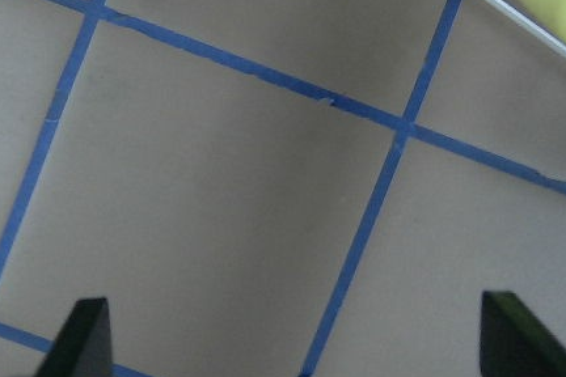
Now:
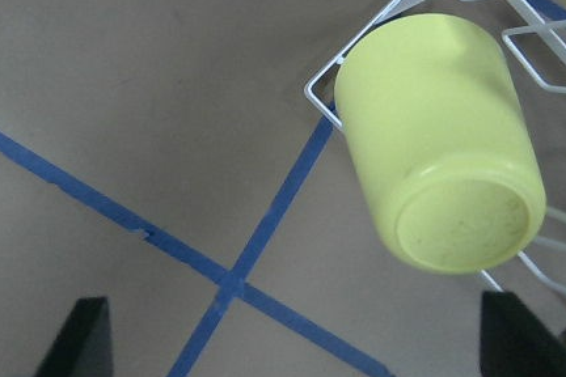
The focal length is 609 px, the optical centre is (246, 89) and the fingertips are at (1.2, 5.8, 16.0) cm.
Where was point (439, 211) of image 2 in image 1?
out of view
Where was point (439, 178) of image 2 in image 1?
out of view
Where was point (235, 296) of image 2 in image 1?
[409, 136]
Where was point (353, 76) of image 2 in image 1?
out of view
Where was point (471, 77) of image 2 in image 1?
out of view
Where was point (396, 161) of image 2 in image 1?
out of view
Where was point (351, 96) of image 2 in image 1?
out of view
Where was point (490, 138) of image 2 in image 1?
out of view
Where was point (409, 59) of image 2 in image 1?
out of view
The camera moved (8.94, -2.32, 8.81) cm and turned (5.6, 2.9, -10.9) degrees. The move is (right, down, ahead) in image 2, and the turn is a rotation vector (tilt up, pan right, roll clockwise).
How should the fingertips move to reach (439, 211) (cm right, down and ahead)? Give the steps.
Match in image 1: out of view, so can't triangulate
Depth by eye ~ 20.4 cm
Right of the camera = (x - centre x) * depth / focal length = (439 - 246) * 20.4 / 609 = 6.5 cm
Down from the camera = (y - centre y) * depth / focal length = (211 - 89) * 20.4 / 609 = 4.1 cm
From the fingertips = (right, down, depth) - fingertips = (6.5, 4.1, 20.4) - (1.2, 5.8, 16.0) = (5.3, -1.7, 4.4) cm
If I closed now, would that point be between the fingertips? no
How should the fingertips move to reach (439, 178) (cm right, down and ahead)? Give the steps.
Match in image 1: out of view, so can't triangulate
Depth by eye ~ 19.9 cm
Right of the camera = (x - centre x) * depth / focal length = (439 - 246) * 19.9 / 609 = 6.3 cm
Down from the camera = (y - centre y) * depth / focal length = (178 - 89) * 19.9 / 609 = 2.9 cm
From the fingertips = (right, down, depth) - fingertips = (6.3, 2.9, 19.9) - (1.2, 5.8, 16.0) = (5.1, -2.9, 3.9) cm
If I closed now, would that point be between the fingertips? no
